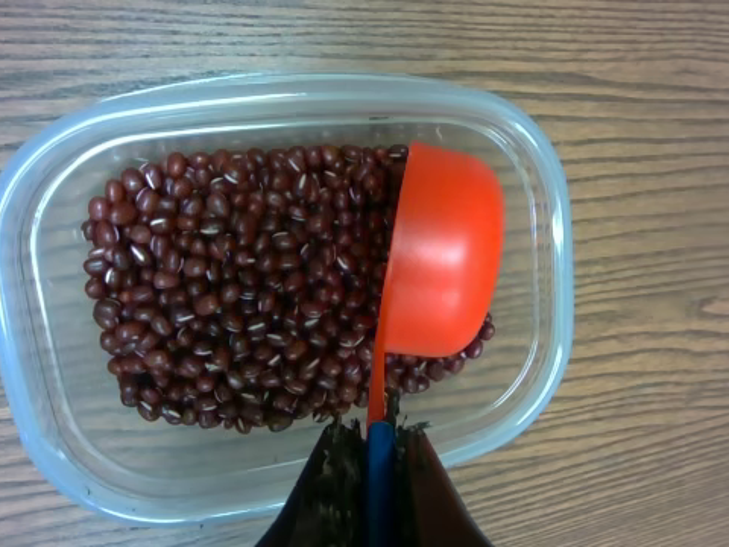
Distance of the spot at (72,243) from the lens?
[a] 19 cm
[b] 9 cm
a
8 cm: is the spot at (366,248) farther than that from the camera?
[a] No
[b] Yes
b
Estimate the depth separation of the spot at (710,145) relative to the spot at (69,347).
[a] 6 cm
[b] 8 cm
a
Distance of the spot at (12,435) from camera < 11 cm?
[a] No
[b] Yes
a
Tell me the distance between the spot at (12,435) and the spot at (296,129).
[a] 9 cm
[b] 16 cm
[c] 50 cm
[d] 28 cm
b
